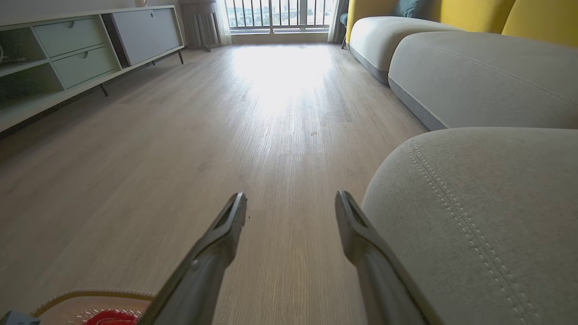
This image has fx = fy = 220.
- the spot at pixel (156, 216) range from camera: 65.8 cm
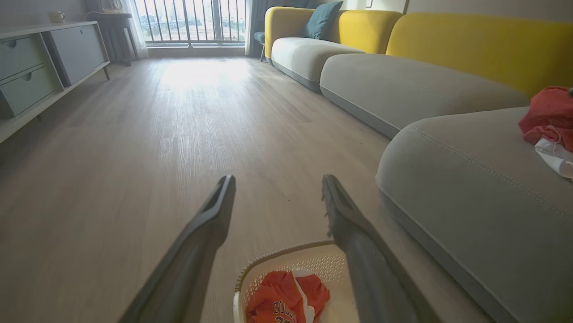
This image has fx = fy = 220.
- the spot at pixel (227, 49) range from camera: 331.9 cm
